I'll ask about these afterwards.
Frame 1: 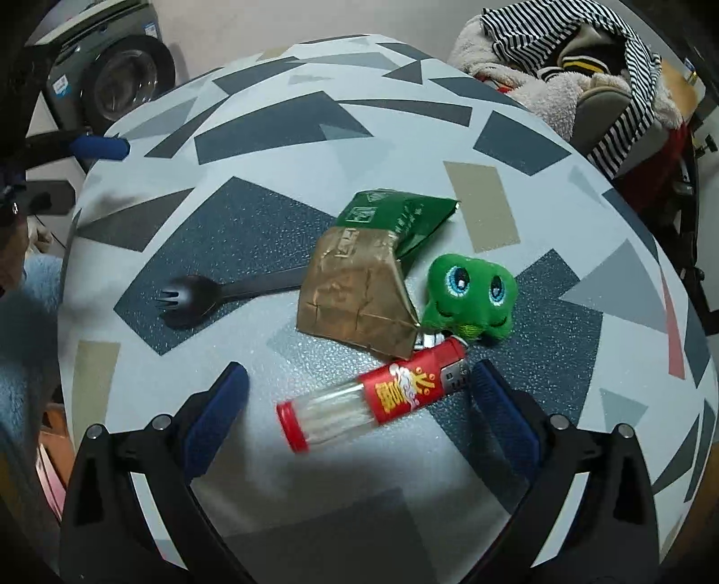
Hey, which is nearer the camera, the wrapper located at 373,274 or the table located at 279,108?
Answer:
Looks like the wrapper.
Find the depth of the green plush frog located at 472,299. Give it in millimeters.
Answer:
Roughly 114 millimetres.
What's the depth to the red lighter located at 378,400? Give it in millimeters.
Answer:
It's roughly 104 millimetres from the lens.
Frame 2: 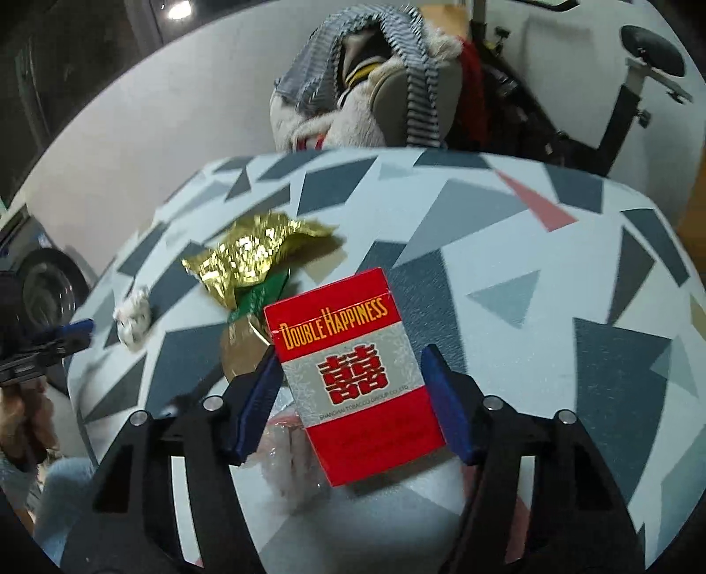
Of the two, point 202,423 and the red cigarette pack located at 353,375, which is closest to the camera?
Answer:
Point 202,423 is closer.
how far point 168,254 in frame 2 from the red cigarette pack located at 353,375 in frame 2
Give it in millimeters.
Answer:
They're about 367 millimetres apart.
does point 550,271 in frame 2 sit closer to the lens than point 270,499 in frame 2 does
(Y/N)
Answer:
N
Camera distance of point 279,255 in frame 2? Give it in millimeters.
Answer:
It's about 223 millimetres away.
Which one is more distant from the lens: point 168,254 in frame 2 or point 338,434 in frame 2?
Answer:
Point 168,254 in frame 2 is the farther one.
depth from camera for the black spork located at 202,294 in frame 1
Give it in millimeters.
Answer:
Around 127 millimetres.
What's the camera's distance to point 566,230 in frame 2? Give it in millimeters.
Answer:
Depth: 202 millimetres.
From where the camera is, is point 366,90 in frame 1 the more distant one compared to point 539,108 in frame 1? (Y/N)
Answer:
N
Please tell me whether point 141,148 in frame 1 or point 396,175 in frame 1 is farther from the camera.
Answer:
Point 141,148 in frame 1.
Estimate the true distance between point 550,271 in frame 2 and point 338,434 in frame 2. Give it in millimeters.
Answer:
They're about 199 millimetres apart.
